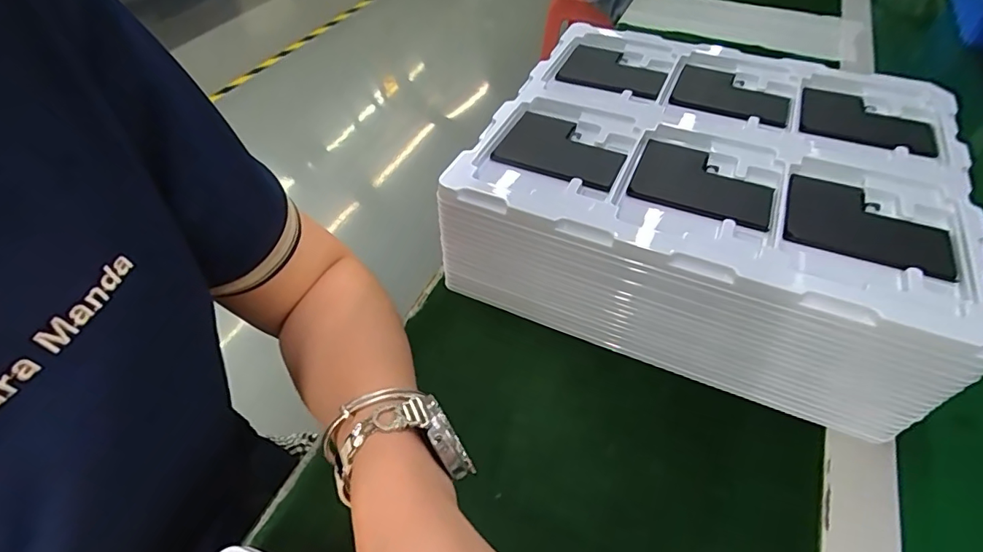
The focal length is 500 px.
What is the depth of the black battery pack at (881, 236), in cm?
31.4
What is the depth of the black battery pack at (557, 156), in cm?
37.2
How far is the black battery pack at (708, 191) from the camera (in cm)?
34.5
